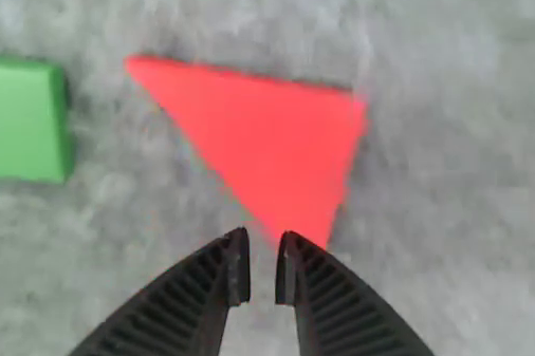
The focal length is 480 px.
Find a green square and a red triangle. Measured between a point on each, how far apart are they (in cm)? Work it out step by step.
Green square: at (2, 117), depth ≈ 13.7 cm
Red triangle: at (275, 144), depth ≈ 15.0 cm
Gap in the image plane ≈ 7.8 cm
Depth gap = 15.0 − 13.7 = 1.3 cm
Total distance = √(gap in the image plane² + depth gap²) = √(7.8² + 1.3²) = 7.9 cm
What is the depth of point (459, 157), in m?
0.158
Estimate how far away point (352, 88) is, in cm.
14.6
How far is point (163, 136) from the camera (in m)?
0.151
